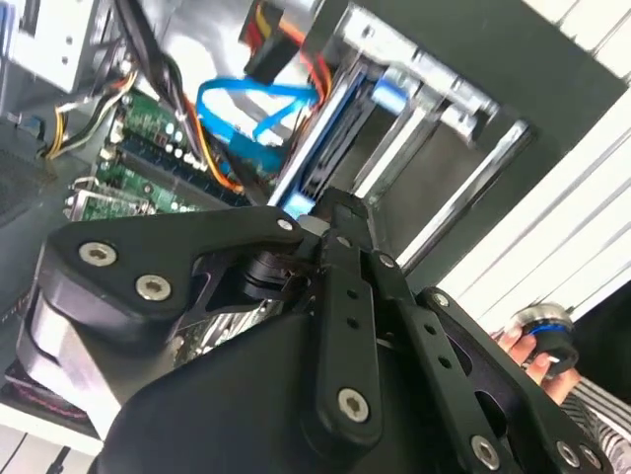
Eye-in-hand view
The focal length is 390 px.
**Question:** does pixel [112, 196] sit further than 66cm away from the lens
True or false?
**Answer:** false

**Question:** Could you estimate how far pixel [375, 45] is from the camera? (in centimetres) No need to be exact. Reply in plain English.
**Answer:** The distance from the camera to pixel [375, 45] is 17cm.

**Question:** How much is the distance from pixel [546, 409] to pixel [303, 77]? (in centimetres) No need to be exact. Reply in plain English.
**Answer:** In the real scene, pixel [546, 409] and pixel [303, 77] are separated by 30cm, point to point.

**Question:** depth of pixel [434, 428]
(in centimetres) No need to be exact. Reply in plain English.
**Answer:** The camera sees pixel [434, 428] at a depth of 8cm.

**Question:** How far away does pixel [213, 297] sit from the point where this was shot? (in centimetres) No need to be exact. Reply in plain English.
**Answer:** The camera's distance to pixel [213, 297] comes out to 11cm.

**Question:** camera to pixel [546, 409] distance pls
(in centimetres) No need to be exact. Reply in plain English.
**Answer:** In camera coordinates, pixel [546, 409] has a depth of 9cm.

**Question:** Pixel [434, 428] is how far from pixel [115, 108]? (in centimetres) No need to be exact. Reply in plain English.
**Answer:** The vector from pixel [115, 108] to pixel [434, 428] has a length of 36cm.

